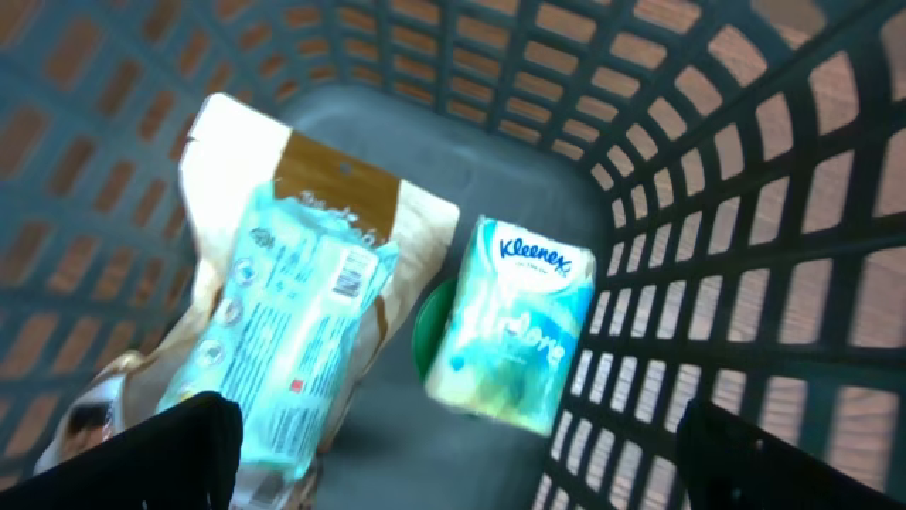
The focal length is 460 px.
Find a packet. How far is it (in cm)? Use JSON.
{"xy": [269, 359], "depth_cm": 20.9}
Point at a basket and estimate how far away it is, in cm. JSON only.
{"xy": [671, 129], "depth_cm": 21.4}
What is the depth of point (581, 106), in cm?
24.0
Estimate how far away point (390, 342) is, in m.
0.282
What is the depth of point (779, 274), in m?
0.149
